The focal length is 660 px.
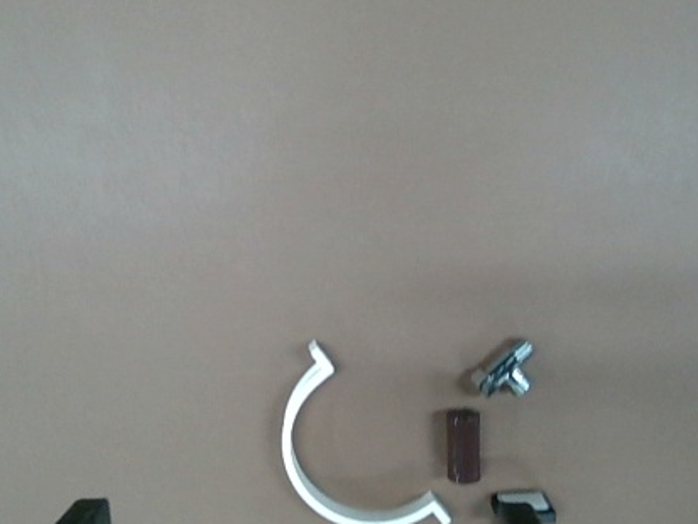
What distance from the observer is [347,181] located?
0.566m

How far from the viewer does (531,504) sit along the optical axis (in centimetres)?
57.8

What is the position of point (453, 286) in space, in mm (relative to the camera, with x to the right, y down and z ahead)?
(92, 22, 577)

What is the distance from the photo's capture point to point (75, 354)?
0.565 meters

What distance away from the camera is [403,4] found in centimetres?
55.7

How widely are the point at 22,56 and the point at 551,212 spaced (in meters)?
0.466

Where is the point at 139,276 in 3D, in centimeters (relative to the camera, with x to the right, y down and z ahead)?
(-18.0, 1.3, 56.2)

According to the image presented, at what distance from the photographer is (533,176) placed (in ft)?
1.882

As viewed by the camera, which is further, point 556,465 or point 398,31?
point 556,465

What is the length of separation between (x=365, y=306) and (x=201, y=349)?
0.148 meters

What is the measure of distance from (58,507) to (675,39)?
0.681 metres

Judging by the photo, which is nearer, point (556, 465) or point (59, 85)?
point (59, 85)

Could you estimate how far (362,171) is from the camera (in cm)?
56.6

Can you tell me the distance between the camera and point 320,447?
0.582m

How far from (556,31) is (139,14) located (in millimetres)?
350

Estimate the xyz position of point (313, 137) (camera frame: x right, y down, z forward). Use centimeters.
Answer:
(-3.0, -10.5, 56.1)

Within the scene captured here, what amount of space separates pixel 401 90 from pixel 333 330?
0.701 ft

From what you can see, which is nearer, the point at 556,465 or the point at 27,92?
the point at 27,92

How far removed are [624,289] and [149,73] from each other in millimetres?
452

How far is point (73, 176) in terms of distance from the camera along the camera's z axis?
0.553m

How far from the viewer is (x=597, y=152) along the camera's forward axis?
22.63 inches
